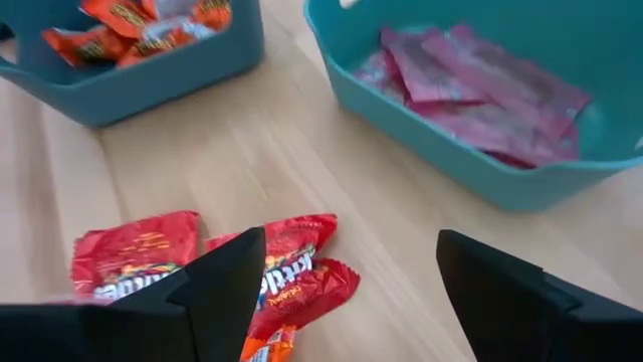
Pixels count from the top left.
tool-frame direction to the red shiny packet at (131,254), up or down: down
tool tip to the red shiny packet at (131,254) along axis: 85 mm
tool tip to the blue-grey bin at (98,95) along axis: 158 mm
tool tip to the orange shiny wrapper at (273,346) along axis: 32 mm
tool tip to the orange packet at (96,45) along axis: 226 mm
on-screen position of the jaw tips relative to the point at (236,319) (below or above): above
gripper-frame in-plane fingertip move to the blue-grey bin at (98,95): left by 184 mm / up by 32 mm
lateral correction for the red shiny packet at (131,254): left by 138 mm
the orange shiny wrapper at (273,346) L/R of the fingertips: left
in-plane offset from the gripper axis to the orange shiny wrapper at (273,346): left by 37 mm / down by 83 mm
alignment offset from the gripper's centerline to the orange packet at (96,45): left by 222 mm / up by 70 mm
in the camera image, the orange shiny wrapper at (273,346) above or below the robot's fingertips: below
